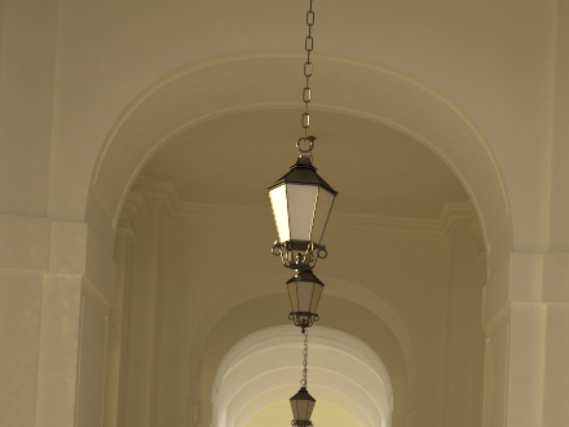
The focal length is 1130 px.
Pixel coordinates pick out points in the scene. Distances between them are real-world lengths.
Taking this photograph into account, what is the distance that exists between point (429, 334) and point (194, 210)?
164 inches

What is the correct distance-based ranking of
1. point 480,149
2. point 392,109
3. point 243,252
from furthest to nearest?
point 243,252, point 392,109, point 480,149

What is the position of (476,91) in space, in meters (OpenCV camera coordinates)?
(1.66, -1.04, 10.16)

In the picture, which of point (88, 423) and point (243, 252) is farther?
point (243, 252)

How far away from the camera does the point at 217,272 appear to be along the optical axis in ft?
60.6

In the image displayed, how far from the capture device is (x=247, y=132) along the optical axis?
15.3 m

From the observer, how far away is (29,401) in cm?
939

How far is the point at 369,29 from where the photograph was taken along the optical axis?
10.3m

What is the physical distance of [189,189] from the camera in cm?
1793

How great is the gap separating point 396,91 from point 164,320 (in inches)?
338

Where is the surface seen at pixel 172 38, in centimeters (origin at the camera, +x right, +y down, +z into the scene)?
(-91, -141, 1030)

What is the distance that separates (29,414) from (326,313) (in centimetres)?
1379

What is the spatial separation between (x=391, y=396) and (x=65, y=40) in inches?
564

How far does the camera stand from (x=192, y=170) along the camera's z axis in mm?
17004

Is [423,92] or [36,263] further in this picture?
[423,92]

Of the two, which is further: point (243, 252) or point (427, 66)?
point (243, 252)

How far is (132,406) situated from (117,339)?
117cm

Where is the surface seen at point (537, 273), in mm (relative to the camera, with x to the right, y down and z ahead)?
(2151, 480, 9691)

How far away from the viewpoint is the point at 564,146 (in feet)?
32.6

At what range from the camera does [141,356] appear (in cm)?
1713

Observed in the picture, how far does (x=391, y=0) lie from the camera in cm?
1038

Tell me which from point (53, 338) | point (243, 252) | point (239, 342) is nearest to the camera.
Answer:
point (53, 338)

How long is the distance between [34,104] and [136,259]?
25.0ft
